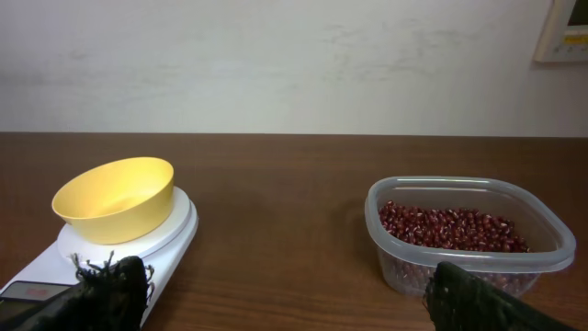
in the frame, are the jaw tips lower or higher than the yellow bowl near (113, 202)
Lower

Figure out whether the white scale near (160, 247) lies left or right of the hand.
Left

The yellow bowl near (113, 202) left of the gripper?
Yes

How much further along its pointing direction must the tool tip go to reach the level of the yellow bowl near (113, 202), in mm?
238mm

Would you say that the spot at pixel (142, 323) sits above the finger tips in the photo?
No

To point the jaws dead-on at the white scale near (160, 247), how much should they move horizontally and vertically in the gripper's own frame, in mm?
139mm to the left; 138mm down

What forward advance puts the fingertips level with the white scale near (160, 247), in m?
0.175m

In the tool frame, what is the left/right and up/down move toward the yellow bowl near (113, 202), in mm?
220mm to the left; 122mm down

